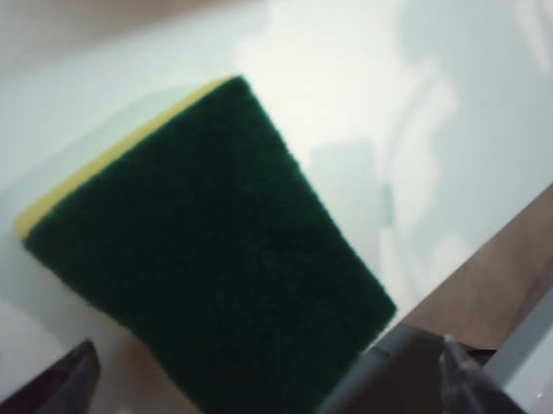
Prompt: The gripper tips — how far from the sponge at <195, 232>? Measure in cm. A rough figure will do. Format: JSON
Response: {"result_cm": 4}

